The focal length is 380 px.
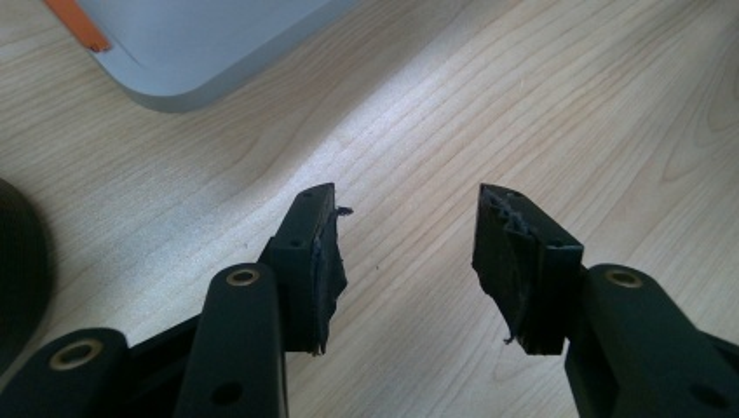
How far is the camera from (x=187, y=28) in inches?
5.53

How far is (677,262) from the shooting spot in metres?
0.171

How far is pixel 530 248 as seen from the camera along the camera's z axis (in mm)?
77

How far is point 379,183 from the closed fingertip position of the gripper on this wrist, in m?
0.042

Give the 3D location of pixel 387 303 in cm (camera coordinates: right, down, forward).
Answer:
(0.7, 3.6, 14.1)

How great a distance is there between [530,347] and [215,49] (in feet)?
0.458

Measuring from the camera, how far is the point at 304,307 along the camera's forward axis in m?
0.077

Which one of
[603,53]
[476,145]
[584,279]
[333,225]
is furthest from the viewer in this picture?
[603,53]

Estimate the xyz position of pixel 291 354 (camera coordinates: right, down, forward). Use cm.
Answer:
(-2.6, 5.1, 13.0)

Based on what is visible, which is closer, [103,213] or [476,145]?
[103,213]

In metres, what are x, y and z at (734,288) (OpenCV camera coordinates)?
(0.170, 0.037, 0.174)

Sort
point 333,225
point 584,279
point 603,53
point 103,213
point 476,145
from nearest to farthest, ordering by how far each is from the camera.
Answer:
1. point 584,279
2. point 333,225
3. point 103,213
4. point 476,145
5. point 603,53

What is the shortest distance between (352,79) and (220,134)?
0.058m

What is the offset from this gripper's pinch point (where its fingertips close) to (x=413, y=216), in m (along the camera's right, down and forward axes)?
(0.008, -0.003, 0.038)

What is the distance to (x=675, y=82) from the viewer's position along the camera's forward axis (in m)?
0.195

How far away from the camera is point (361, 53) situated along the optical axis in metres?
0.162

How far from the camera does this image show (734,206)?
0.606 ft

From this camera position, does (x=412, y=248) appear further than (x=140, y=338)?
Yes

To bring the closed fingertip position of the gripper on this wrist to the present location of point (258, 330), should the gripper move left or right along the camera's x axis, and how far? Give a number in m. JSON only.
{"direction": "left", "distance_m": 0.028}

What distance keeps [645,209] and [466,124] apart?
0.094m

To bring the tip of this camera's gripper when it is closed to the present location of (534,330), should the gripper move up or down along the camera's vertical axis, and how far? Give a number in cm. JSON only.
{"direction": "down", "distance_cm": 1.8}

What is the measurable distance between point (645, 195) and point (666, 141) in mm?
34

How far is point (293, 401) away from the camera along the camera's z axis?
0.127 metres

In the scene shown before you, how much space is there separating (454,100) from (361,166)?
0.053m

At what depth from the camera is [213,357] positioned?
0.177 ft

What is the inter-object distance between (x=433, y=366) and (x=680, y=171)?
6.15 inches

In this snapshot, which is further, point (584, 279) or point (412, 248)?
point (412, 248)
